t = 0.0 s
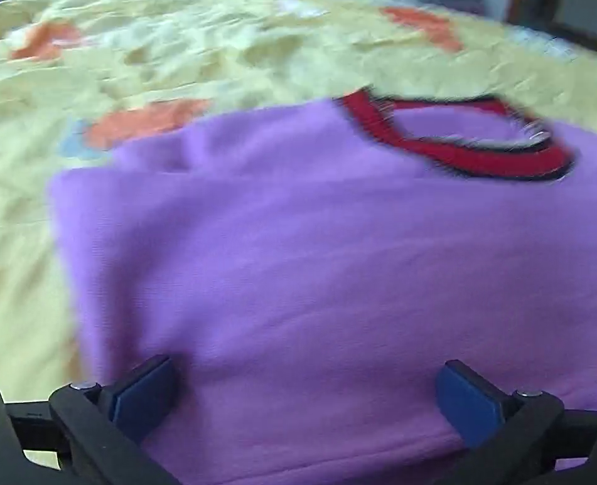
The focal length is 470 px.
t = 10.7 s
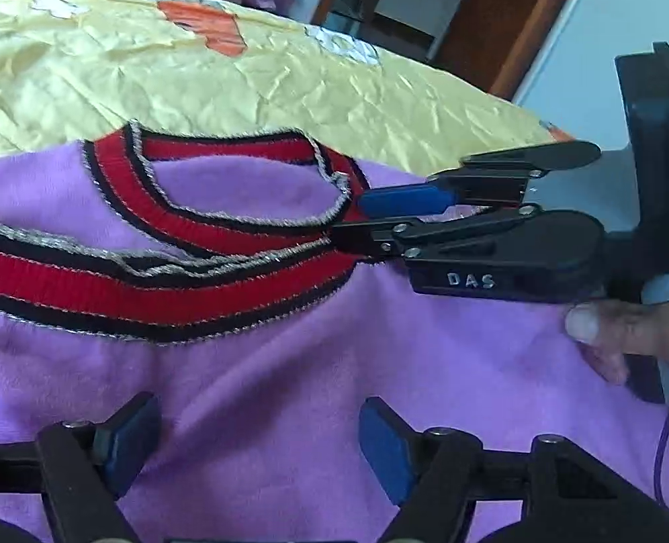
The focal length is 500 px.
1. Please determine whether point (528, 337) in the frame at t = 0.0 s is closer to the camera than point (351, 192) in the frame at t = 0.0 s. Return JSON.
{"value": true}
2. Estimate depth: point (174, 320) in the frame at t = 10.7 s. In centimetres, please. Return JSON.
{"value_cm": 17.0}
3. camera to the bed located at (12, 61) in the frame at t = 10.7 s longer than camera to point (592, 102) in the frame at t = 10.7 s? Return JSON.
{"value": false}
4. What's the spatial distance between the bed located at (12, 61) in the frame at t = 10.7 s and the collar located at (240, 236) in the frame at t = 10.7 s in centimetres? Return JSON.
{"value_cm": 21.3}
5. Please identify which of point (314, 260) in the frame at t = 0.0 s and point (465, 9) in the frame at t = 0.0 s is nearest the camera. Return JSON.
{"value": "point (314, 260) in the frame at t = 0.0 s"}
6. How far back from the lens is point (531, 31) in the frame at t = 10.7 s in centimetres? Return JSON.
{"value_cm": 132.9}
